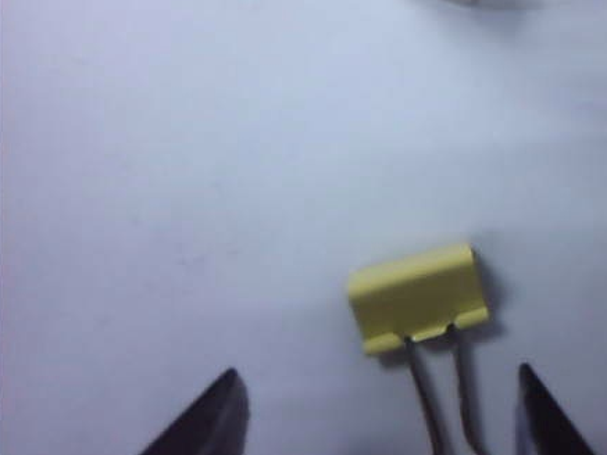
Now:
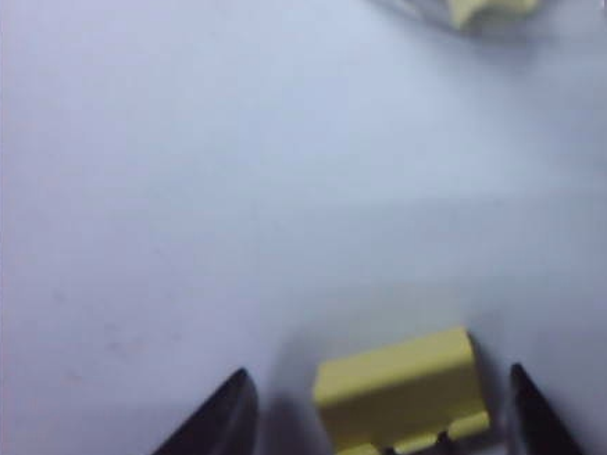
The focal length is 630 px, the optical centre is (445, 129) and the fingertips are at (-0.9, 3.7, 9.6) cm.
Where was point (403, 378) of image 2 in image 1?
[417, 275]
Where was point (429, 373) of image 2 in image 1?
[438, 272]
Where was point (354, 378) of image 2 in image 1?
[379, 277]
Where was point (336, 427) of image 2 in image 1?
[365, 318]
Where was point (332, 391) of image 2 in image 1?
[361, 287]
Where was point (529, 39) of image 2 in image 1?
[519, 5]
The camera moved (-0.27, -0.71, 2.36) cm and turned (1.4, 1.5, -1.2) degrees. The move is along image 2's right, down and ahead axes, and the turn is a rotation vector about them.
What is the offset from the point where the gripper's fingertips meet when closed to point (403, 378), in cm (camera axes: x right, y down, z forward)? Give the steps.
Same point in image 1: (417, 275)
Lens distortion: small
Corrected for the turn = (417, 275) rotated by (-1.4, -1.5, 1.2) degrees = (397, 291)
Disparity in y = 291 − 378 = -87 px
Pixels from centre = 291 − 129 = 162 px
Depth = (focal length × move down − pixels from centre × move ahead) ÷ disparity = (630 × (-0.71) − 162 × 2.36) ÷ (-87) = (-447.3 − 382.32) ÷ (-87) = -829.62 ÷ (-87) = 9.5 cm
Right of the camera = (x − centre x) × depth ÷ focal length = (403 − 445) × 9.5 ÷ 630 = -0.6 cm
Down from the camera = (y − centre y) × depth ÷ focal length = (378 − 129) × 9.5 ÷ 630 = 3.8 cm
Offset = (right, down, depth) − fingertips = (-0.6, 3.8, 9.5) − (-0.9, 3.7, 9.6) = (0.3, 0.1, -0.1) cm
If I closed now, would that point be between the fingertips? yes
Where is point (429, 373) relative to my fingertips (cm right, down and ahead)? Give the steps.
Same point in image 1: (438, 272)
Lens distortion: small
Corrected for the turn = (438, 272) rotated by (-1.4, -1.5, 1.2) degrees = (418, 288)
Disparity in y = 288 − 373 = -85 px
Pixels from centre = 288 − 129 = 159 px
Depth = (focal length × move down − pixels from centre × move ahead) ÷ disparity = (630 × (-0.71) − 159 × 2.36) ÷ (-85) = (-447.3 − 375.24) ÷ (-85) = -822.54 ÷ (-85) = 9.7 cm
Right of the camera = (x − centre x) × depth ÷ focal length = (429 − 445) × 9.7 ÷ 630 = -0.2 cm
Down from the camera = (y − centre y) × depth ÷ focal length = (373 − 129) × 9.7 ÷ 630 = 3.8 cm
Offset = (right, down, depth) − fingertips = (-0.2, 3.8, 9.7) − (-0.9, 3.7, 9.6) = (0.7, 0.1, 0.1) cm
If I closed now, would that point be between the fingertips? yes
